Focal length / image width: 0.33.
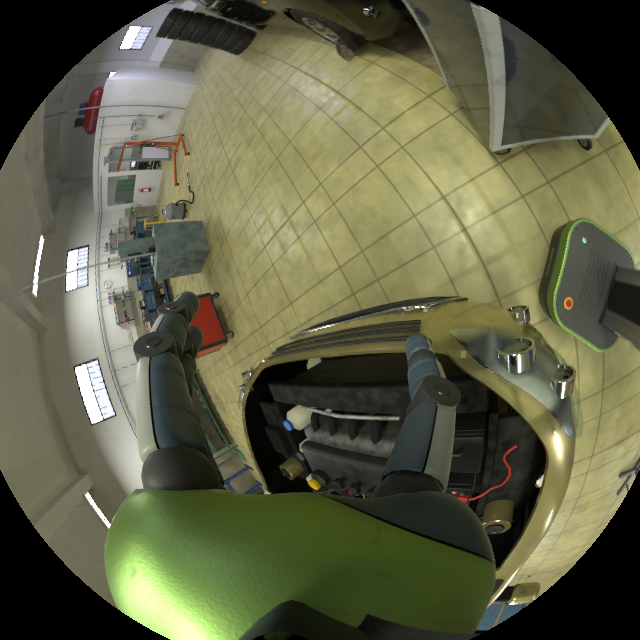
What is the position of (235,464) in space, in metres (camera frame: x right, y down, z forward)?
(-2.438, 4.170, 4.821)

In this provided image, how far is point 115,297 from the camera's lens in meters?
4.000

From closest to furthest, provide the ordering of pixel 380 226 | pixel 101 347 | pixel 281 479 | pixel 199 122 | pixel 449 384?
pixel 449 384, pixel 380 226, pixel 281 479, pixel 199 122, pixel 101 347

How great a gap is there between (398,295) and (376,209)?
53.1cm

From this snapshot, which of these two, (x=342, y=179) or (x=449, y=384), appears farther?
(x=342, y=179)

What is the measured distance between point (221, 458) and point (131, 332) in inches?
170.16

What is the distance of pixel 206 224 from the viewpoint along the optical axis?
2.616 m

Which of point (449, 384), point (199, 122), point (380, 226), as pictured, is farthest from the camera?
point (199, 122)

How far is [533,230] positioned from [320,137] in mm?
1498

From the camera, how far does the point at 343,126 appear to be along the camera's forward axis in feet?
3.401

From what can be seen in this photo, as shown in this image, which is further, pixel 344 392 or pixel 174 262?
pixel 174 262

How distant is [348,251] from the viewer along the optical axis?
132.1 cm

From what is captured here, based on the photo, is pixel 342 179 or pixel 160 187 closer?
pixel 342 179

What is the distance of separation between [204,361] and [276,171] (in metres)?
4.068

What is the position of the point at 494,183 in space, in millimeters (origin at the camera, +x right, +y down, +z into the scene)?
(867, -679, 645)

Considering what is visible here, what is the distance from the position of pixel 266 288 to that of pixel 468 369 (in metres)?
1.853

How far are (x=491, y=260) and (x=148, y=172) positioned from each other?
342.30 inches

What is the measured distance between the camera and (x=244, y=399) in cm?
105.3

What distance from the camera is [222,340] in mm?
2519

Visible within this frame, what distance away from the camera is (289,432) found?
3.628 feet

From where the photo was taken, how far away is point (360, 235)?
48.61 inches

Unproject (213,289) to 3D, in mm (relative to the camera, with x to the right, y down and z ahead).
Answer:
(-1569, -449, 2848)

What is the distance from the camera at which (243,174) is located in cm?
182.0
